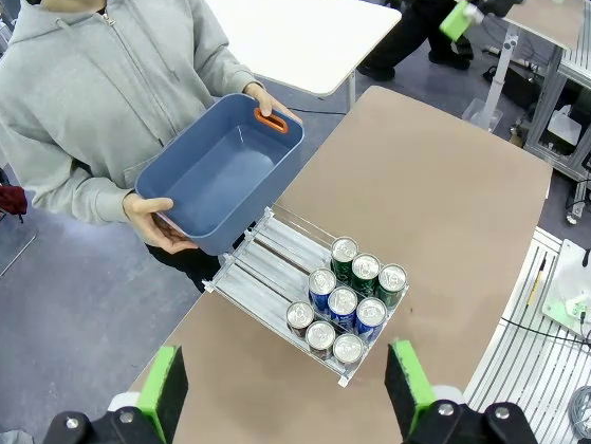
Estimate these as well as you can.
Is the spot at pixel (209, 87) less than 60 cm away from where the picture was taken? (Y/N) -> N
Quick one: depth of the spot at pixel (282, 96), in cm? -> Approximately 243.7 cm.
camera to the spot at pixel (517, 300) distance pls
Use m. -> About 0.867 m from the camera.
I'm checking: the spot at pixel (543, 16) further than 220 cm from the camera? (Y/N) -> N
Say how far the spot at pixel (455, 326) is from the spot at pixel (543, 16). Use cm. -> Looks like 145.7 cm.
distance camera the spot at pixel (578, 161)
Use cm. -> The depth is 162.4 cm.
